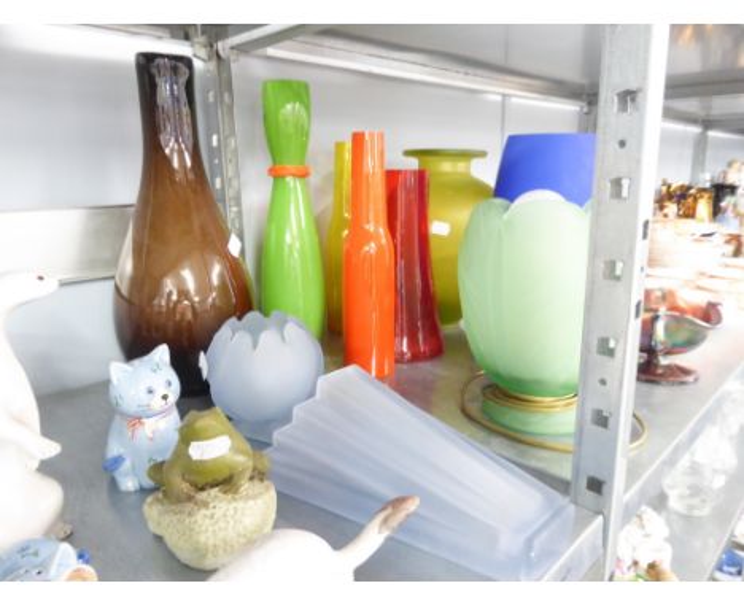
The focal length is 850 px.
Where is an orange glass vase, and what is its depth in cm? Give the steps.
Position in the image: (369, 266)
Edges: (366, 132), (372, 374)
Size in pixels = sqrt((372 - 366)**2 + (374 - 132)**2) = 242 px
True size ~ 27.2 cm
Depth = focal length * true size / size in pixels = 850 * 27.2 / 242 = 95.5 cm
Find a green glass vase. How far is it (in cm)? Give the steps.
Position in the image: (290, 210)
Edges: (283, 80), (315, 334)
Size in pixels = sqrt((315 - 283)**2 + (334 - 80)**2) = 256 px
True size ~ 30.1 cm
Depth = focal length * true size / size in pixels = 850 * 30.1 / 256 = 99.9 cm
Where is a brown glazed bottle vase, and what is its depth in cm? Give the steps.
Position in the image: (175, 234)
Edges: (166, 56), (185, 393)
Size in pixels = sqrt((185 - 166)**2 + (393 - 56)**2) = 338 px
True size ~ 34.9 cm
Depth = focal length * true size / size in pixels = 850 * 34.9 / 338 = 87.8 cm
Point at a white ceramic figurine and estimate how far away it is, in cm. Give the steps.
Position in the image: (313, 552)
Edges: (210, 580), (417, 507)
Size in pixels = sqrt((417 - 210)**2 + (580 - 507)**2) = 219 px
True size ~ 15.6 cm
Depth = focal length * true size / size in pixels = 850 * 15.6 / 219 = 60.5 cm
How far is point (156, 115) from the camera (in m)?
0.861
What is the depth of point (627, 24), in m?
0.643
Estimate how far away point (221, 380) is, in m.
0.824
